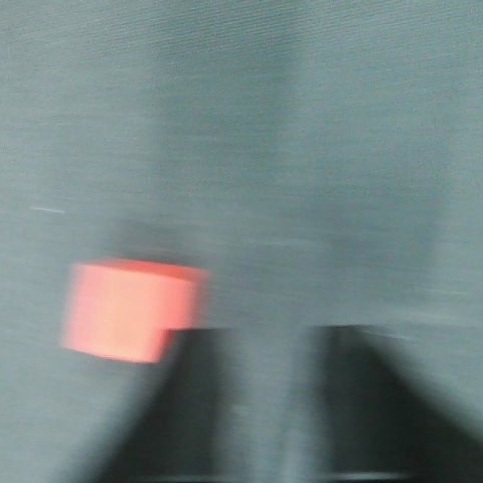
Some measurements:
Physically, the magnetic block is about 5.8 centimeters in length.
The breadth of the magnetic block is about 4.1 centimeters.
